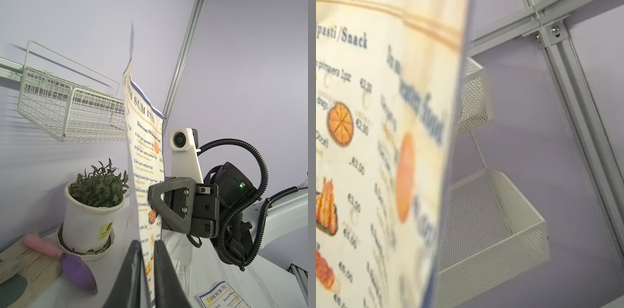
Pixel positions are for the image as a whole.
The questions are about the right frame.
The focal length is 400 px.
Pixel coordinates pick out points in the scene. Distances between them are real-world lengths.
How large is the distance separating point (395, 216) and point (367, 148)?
27mm

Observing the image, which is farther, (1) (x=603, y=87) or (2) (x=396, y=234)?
(1) (x=603, y=87)

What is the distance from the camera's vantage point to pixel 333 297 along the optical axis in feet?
0.415

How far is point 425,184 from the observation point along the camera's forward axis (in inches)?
2.91

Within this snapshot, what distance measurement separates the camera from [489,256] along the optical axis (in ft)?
1.498

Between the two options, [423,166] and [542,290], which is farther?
[542,290]

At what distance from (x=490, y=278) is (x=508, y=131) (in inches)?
8.64

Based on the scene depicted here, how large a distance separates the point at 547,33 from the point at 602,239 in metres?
0.300

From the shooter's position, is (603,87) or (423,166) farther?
(603,87)

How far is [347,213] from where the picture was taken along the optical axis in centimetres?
11.8

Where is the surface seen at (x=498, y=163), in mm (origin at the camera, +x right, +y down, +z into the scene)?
(36, 12, 621)

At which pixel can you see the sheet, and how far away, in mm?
[363, 153], 108 mm

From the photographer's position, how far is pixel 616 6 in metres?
0.507

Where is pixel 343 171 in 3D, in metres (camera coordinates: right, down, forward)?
(-0.039, 0.005, 0.119)

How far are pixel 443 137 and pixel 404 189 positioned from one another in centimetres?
1.7

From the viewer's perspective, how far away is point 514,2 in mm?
609

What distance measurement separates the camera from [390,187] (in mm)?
89

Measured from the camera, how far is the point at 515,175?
63.0 centimetres
